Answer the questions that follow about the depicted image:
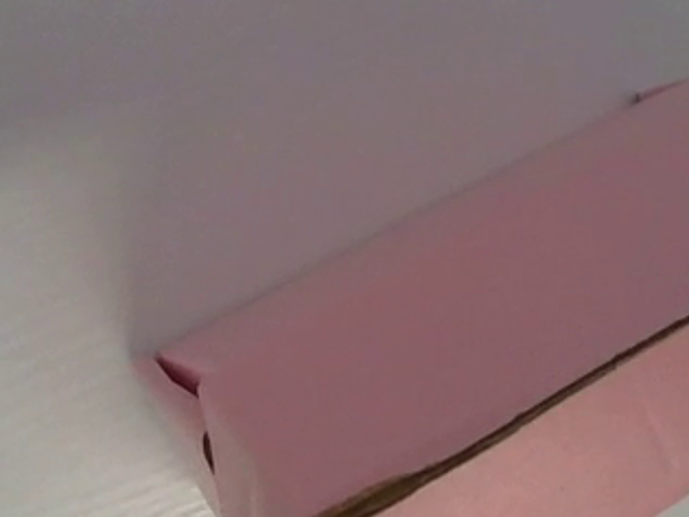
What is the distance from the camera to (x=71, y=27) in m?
0.188

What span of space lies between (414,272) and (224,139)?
5.6 cm

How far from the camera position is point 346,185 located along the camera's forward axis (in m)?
0.214

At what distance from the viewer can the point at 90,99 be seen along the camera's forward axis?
0.625ft

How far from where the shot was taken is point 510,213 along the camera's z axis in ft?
0.726

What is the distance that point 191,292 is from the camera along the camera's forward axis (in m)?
0.202

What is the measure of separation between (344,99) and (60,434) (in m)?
0.105

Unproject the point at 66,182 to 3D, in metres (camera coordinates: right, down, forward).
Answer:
(-0.063, -0.017, 0.190)

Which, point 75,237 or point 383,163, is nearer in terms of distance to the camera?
point 75,237

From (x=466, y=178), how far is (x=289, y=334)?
0.063m

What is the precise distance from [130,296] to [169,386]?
0.023 meters

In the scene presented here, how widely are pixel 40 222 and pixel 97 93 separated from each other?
0.032 metres

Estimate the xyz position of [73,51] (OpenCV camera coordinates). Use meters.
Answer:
(-0.061, -0.046, 0.188)

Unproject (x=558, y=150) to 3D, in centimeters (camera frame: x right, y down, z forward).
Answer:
(5.6, -2.8, 23.0)

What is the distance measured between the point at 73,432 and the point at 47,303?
0.031 m

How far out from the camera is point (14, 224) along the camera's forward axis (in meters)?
0.187

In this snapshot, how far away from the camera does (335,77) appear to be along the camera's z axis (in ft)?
0.691

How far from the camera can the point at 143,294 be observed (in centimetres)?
19.8

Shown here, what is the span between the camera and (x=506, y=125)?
0.228 meters
